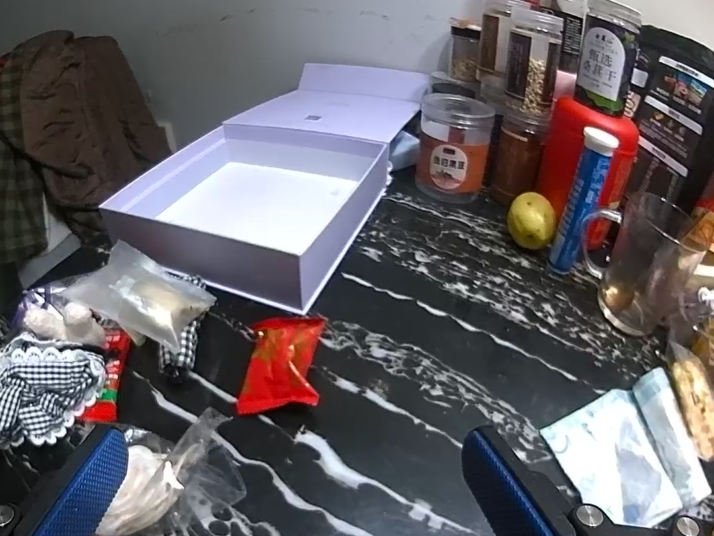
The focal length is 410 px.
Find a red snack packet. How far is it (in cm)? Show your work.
Location: (275, 379)
Edge pixels: (277, 406), (284, 318)
Size in the image = √((284 - 277)² + (406 - 318)²) = 88 px
Physical size ≈ 5.9 cm
Distance from the camera = focal length · physical size / size in the image = 410 · 5.9 / 88 = 27.5 cm
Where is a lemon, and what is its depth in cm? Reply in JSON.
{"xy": [532, 218], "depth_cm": 33.8}
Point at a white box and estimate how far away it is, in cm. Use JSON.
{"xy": [261, 206], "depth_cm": 43.2}
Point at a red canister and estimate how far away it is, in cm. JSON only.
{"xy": [572, 116], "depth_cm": 29.3}
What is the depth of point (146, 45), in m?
0.81
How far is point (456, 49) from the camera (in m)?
0.46
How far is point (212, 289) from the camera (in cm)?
34.6
